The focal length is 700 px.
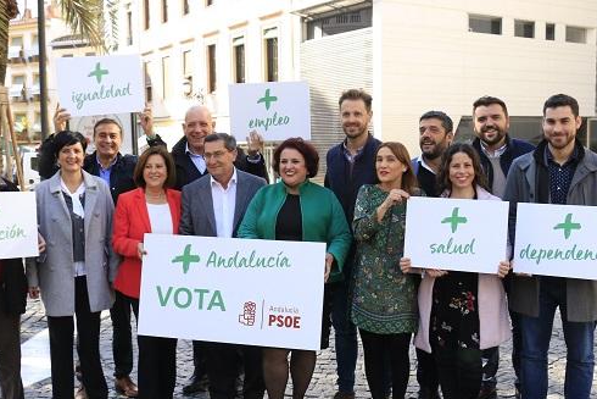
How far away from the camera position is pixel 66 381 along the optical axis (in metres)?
4.85

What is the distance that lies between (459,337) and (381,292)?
0.57m

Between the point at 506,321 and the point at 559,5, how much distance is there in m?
21.8

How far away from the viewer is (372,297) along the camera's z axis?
14.5ft

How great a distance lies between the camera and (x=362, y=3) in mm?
21160

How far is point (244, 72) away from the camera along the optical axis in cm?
2643

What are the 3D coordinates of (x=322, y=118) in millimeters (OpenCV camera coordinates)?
(778, -2633, 23084)

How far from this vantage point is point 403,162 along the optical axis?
14.5ft

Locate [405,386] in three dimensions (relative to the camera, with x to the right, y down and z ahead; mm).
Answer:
(699, 1222, 4558)

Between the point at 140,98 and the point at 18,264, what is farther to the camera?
the point at 140,98

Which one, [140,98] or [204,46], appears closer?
[140,98]

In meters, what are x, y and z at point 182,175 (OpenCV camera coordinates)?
(-0.92, -0.19, 5.54)

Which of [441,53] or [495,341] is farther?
[441,53]

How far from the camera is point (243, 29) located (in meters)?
26.2

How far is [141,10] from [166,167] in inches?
1222

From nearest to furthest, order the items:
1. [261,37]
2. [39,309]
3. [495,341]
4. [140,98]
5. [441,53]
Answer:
[495,341]
[140,98]
[39,309]
[441,53]
[261,37]

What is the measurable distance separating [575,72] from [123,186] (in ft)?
73.1

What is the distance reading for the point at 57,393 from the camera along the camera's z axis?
190 inches

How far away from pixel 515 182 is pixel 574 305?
846 millimetres

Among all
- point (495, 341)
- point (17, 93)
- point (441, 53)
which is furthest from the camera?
point (17, 93)

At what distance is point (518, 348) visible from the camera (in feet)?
17.0

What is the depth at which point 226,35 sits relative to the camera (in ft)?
89.3

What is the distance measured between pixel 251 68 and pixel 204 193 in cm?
2143
